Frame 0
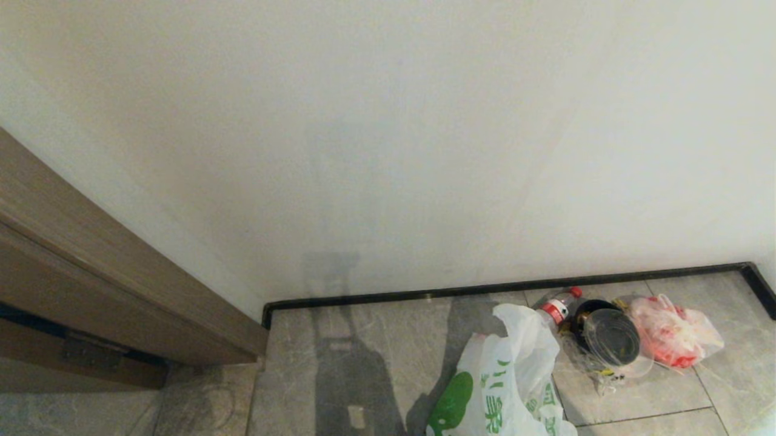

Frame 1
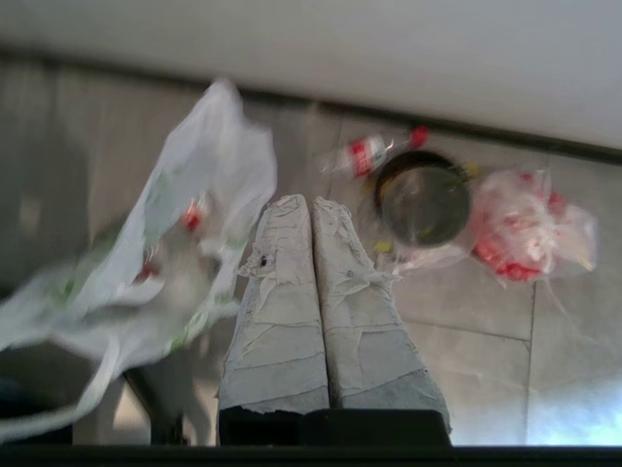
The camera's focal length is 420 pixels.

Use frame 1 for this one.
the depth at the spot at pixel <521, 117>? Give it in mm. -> 767 millimeters
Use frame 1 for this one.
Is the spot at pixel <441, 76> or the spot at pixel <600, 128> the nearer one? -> the spot at pixel <441, 76>
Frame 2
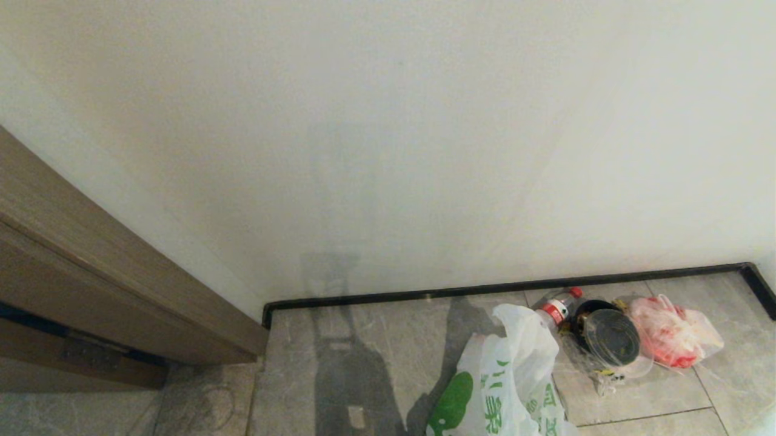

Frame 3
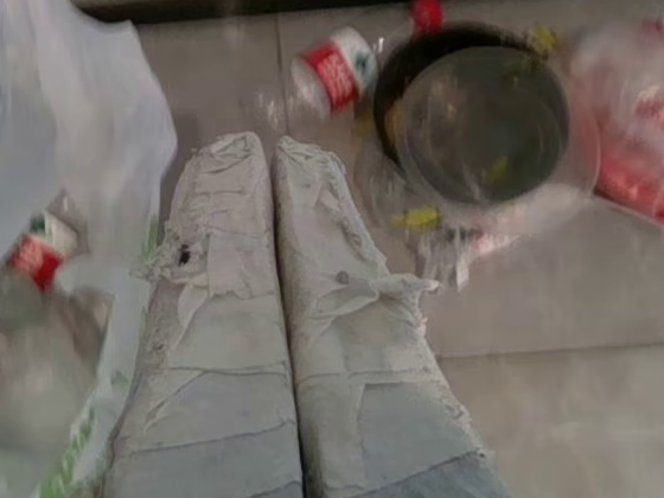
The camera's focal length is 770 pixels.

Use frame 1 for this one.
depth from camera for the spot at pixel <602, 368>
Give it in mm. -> 801 millimeters
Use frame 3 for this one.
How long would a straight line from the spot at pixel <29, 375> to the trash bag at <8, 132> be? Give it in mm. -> 306 millimeters
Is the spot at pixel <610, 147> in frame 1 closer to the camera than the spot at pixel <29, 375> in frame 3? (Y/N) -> N
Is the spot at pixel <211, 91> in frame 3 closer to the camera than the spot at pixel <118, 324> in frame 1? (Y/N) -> N
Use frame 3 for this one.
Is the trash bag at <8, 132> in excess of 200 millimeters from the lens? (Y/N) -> Y
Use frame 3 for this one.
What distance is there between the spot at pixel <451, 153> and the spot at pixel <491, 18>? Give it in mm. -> 203 millimeters
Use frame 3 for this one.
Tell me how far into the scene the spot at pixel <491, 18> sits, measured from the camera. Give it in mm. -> 805 millimeters
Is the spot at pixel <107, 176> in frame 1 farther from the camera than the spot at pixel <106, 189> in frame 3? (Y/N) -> Y
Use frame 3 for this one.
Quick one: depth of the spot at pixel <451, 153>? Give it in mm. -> 683 millimeters
